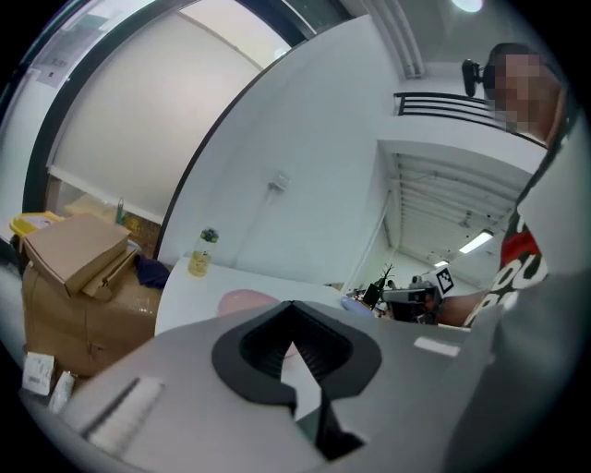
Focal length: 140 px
### What's the depth to the surface at <399, 262> (centimeters)? Roughly is fine.
444

### What's the depth to the pink plate at <242, 300> (centimeters)? Roughly is fine.
41

### What's the depth to the surface at <322, 124> (centimeters)? Roughly is fine.
71

### What's the depth to the surface at <362, 287> (centimeters)? Roughly is fine.
377

### What's the depth to the surface at <377, 165> (centimeters)? Roughly is fine.
138

### What's the depth to the surface at <353, 235> (centimeters)? Roughly is fine.
151

### i need the depth for the surface at <163, 230>
Answer in centimeters. Roughly is fine.
42

